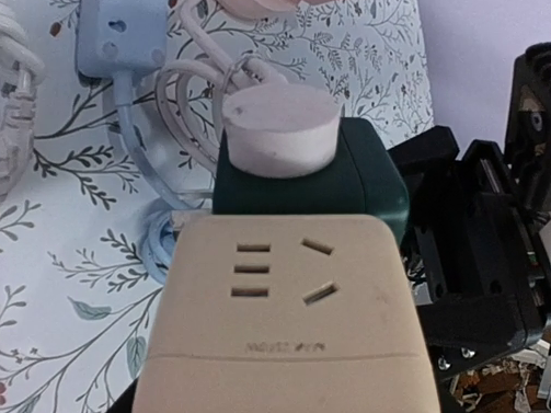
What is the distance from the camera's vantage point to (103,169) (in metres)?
0.192

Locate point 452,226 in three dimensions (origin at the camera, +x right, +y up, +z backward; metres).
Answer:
(0.087, -0.011, -0.170)

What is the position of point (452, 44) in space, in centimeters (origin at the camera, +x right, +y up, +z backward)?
(33.4, 30.0, -60.0)

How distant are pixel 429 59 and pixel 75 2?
652mm

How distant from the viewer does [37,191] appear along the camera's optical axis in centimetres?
16.3

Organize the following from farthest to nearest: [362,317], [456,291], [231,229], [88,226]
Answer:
[88,226] > [456,291] > [231,229] > [362,317]

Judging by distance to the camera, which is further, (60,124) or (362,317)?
(60,124)

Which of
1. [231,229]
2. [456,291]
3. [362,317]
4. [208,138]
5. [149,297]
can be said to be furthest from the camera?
[208,138]

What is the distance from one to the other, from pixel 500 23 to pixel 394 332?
0.696 m

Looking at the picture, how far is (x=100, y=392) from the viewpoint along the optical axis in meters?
0.194

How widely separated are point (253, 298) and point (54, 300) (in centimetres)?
15.5

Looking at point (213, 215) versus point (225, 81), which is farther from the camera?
point (225, 81)

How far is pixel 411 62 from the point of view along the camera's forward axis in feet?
1.765

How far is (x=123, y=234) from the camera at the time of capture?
0.205 metres

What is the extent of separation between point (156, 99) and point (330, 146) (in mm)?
148

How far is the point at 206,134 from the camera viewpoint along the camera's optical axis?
0.806 feet

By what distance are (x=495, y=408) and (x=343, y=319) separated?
4746mm

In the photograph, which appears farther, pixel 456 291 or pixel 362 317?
pixel 456 291

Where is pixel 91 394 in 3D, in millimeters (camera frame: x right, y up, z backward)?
(-111, -115, -189)

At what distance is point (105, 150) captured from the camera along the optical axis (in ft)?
0.627

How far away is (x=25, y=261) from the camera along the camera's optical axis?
0.160m

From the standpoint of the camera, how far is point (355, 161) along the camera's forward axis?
0.111 meters

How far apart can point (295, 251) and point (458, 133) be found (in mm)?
689
